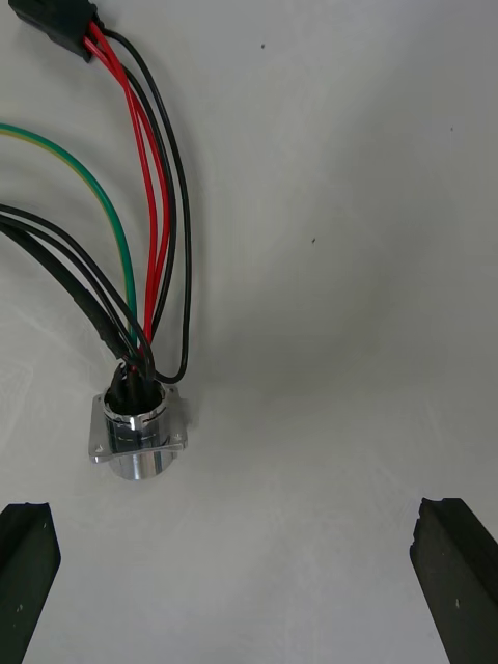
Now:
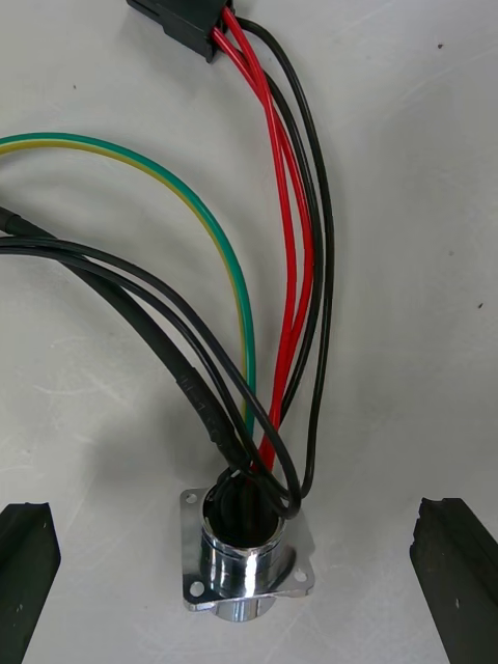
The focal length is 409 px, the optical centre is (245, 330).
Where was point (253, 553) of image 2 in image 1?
[139, 418]
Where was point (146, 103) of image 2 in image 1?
[40, 95]
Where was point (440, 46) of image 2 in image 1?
[263, 45]
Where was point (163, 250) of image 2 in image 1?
[64, 209]
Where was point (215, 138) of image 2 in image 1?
[97, 121]
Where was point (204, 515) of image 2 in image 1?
[105, 401]
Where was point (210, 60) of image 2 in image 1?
[88, 61]
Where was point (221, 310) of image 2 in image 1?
[114, 253]
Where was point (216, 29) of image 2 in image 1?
[86, 38]
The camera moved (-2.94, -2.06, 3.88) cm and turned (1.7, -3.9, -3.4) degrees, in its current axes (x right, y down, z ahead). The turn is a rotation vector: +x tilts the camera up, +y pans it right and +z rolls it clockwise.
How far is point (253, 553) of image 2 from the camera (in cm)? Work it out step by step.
Match in image 1: (139, 418)
Lens distortion: small
Without the rotation = (139, 418) rotated by (-1.7, 3.9, 3.4) degrees = (162, 424)
Disparity in y = 424 - 553 = -129 px
Pixels from centre = 424 - 330 = 94 px
Depth = (focal length * move down - pixels from centre * move ahead) / disparity = (409 * (-2.06) - 94 * 3.88) / (-129) = (-842.54 - 364.72) / (-129) = -1207.26 / (-129) = 9.4 cm
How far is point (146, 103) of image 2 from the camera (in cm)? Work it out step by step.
Match in image 1: (40, 95)
Lens distortion: small
Without the rotation = (40, 95) rotated by (-1.7, 3.9, 3.4) degrees = (90, 107)
Disparity in x = 90 - 146 = -56 px
Pixels from centre = 90 - 245 = -155 px
Depth = (focal length * move right - pixels from centre * move ahead) / disparity = (409 * (-2.94) - (-155) * 3.88) / (-56) = (-1202.46 - (-601.4)) / (-56) = -601.06 / (-56) = 10.7 cm
